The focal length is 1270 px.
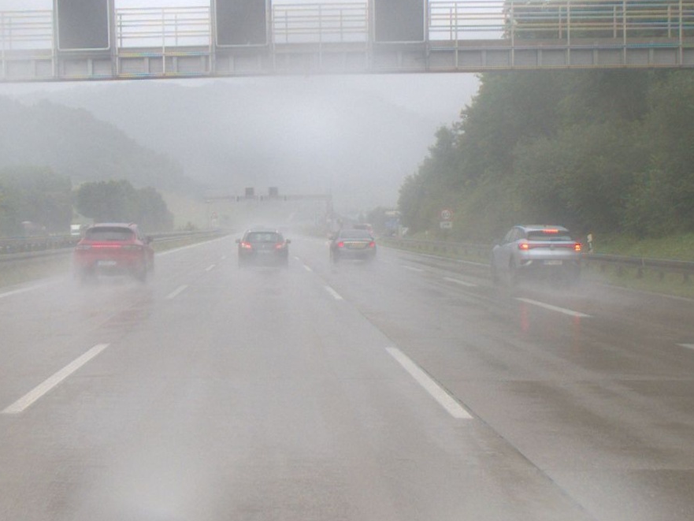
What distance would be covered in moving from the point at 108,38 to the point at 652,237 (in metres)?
25.3

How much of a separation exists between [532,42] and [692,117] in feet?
44.5

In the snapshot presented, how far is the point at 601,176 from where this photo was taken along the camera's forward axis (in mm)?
53136

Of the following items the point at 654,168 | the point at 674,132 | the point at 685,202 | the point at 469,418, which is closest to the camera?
the point at 469,418

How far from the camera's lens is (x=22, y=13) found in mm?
32702

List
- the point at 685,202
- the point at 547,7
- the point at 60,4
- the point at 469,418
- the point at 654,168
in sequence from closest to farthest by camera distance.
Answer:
the point at 469,418
the point at 60,4
the point at 547,7
the point at 685,202
the point at 654,168

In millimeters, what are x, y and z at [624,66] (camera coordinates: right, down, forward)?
(7394, -4934, 34154)

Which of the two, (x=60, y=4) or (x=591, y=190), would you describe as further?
(x=591, y=190)

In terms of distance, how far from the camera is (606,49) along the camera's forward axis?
34247 millimetres

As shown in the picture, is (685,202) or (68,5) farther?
(685,202)

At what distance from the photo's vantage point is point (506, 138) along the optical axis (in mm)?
33761

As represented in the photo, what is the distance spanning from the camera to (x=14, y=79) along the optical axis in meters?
32.8

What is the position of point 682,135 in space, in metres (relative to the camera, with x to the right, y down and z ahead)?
(12.51, -4.43, 47.85)

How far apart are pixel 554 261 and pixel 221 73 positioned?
9879 millimetres

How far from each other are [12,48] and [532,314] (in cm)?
1508

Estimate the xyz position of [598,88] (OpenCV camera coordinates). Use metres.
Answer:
(14.30, -9.32, 72.75)

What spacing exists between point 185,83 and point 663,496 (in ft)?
88.8

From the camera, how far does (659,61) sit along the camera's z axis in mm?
34277

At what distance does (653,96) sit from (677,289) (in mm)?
16993

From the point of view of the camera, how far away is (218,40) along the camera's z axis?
1304 inches

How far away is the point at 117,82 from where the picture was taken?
33118 mm

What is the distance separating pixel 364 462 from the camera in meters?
8.54
